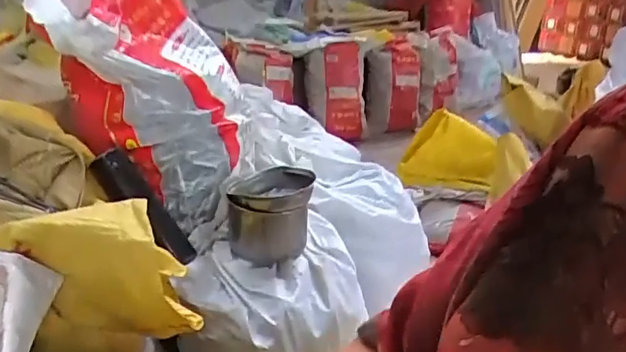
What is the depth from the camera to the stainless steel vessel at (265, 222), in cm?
91.3
